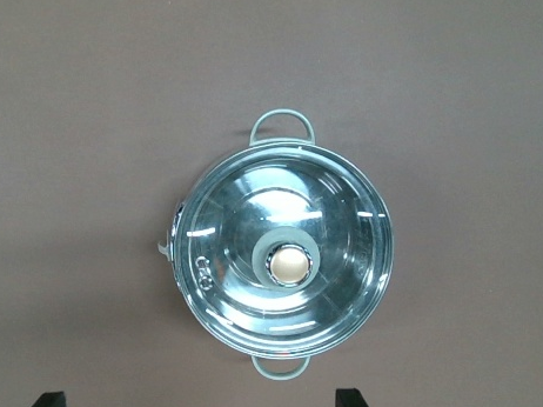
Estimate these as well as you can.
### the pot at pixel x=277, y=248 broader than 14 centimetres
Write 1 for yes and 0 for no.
1

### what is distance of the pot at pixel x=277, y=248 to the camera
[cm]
45.0 centimetres

